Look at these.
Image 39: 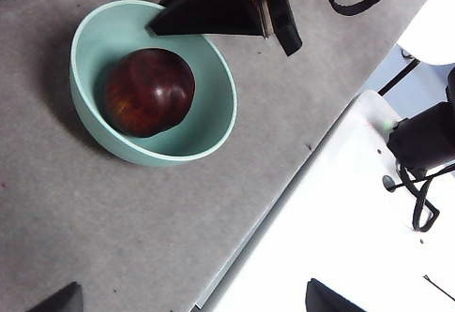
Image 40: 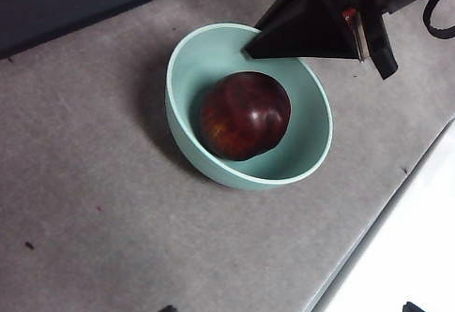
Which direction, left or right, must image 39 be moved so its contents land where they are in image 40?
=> right
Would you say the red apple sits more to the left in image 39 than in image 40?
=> yes
